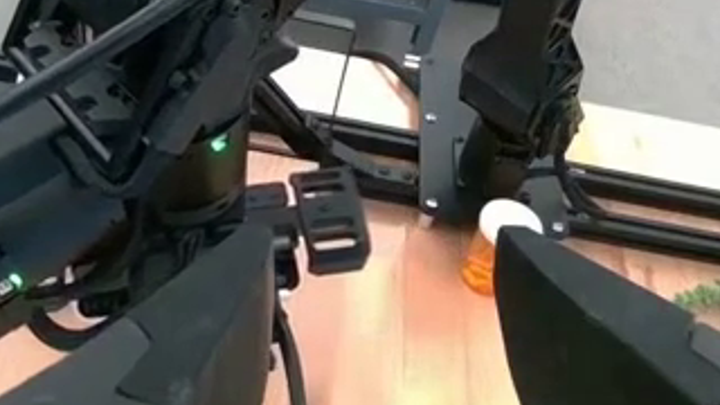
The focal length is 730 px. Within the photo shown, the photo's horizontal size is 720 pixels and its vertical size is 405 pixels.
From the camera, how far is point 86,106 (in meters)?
0.23

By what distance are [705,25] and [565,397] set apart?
2.79 metres

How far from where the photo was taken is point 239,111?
0.881 feet

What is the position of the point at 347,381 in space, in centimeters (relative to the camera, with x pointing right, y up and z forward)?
(-1.0, -12.0, 50.9)

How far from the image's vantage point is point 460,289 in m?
0.58

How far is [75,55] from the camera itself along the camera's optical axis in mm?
209

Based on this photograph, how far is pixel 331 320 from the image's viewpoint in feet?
1.77

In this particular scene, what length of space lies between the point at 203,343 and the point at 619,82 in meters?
2.31

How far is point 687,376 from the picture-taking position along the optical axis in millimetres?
67

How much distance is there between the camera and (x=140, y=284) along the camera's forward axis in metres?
0.31

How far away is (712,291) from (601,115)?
22.0 centimetres

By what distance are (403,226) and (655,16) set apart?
223.6 centimetres

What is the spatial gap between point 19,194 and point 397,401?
1.102 feet

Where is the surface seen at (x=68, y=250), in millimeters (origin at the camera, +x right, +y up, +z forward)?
(-99, -16, 244)

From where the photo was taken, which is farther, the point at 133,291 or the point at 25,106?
the point at 133,291

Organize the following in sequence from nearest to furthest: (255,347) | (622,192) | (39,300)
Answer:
(255,347)
(39,300)
(622,192)

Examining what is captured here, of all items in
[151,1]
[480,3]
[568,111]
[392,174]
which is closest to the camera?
[151,1]

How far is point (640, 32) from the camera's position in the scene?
7.949 feet

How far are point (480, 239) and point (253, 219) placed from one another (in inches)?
9.56

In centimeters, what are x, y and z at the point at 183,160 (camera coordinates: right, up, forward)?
(-6.7, 1.6, 27.2)

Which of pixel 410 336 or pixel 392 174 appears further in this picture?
pixel 392 174

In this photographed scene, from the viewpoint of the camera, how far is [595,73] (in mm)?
2206

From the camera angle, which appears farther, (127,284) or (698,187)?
(698,187)
